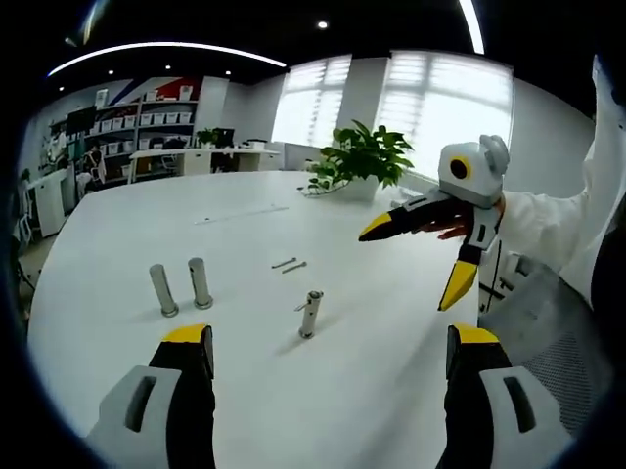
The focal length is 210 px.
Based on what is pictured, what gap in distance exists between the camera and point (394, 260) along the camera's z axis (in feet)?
1.460

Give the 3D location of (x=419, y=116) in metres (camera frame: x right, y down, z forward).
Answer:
(1.137, -1.499, 2.040)

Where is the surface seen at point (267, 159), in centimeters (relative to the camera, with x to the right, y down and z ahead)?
(-92.1, -123.7, 298.8)

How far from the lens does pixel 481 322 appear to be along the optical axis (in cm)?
27.8

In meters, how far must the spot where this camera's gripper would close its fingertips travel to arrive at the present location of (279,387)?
0.104

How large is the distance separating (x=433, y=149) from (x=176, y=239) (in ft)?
8.359

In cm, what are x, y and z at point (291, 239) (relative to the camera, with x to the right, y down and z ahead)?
(-7.3, 0.2, 43.6)

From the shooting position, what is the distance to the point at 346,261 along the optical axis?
402mm

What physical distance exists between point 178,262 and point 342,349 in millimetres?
285

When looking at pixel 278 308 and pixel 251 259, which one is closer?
pixel 278 308

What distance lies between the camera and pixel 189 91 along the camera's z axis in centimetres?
304.6

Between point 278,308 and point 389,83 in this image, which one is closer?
point 278,308

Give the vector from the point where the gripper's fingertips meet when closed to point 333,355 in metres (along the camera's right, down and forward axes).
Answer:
(0.004, 0.071, 0.089)

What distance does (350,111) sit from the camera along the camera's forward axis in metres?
2.591

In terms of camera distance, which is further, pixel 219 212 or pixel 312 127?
pixel 312 127

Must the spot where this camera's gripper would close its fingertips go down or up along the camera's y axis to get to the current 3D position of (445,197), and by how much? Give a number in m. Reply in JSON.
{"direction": "up", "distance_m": 0.108}

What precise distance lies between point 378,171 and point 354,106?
2.369m

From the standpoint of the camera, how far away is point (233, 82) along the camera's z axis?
150.34 inches

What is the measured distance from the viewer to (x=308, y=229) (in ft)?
1.652

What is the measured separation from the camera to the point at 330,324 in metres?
0.247

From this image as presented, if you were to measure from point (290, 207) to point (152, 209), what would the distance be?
0.430 m

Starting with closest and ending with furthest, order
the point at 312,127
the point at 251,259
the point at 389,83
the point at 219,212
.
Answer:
the point at 251,259 < the point at 219,212 < the point at 389,83 < the point at 312,127

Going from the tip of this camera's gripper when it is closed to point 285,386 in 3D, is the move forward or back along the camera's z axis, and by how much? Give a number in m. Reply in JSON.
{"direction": "forward", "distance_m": 0.042}

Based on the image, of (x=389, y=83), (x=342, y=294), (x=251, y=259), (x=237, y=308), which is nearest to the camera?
(x=237, y=308)

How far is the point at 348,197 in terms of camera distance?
0.919 m

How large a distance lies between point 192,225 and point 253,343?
0.337 meters

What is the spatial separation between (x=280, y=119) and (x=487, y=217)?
172.28 inches
